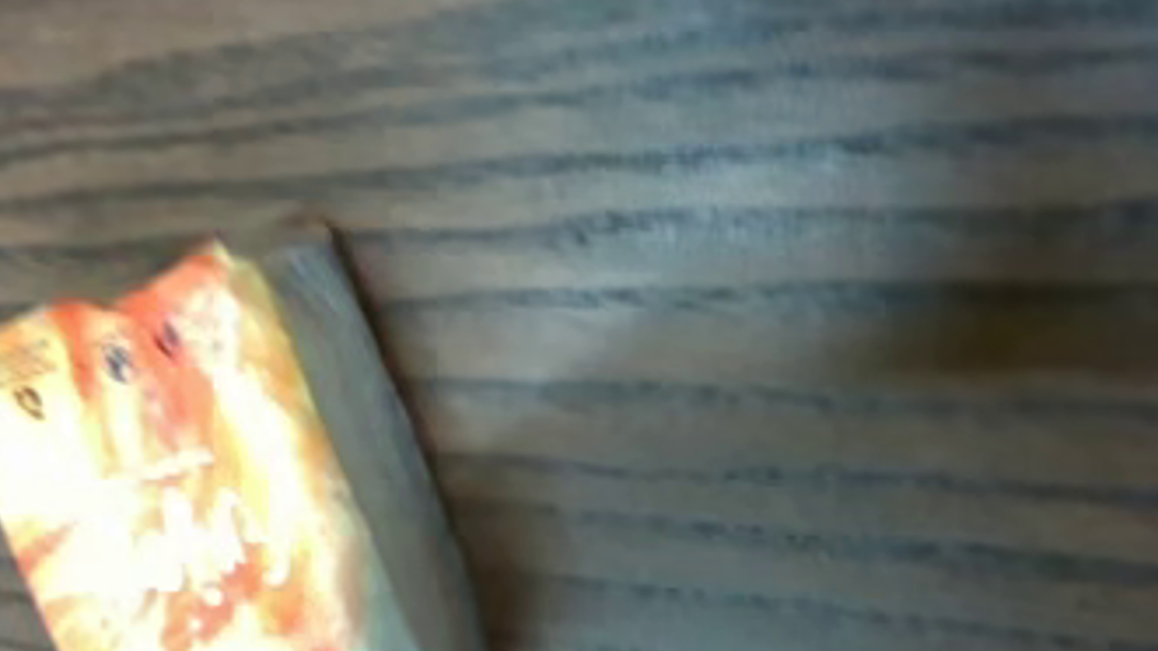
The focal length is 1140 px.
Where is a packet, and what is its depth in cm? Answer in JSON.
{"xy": [183, 432], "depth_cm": 13.0}
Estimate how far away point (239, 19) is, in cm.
14.2
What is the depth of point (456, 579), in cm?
14.9
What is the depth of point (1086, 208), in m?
0.113
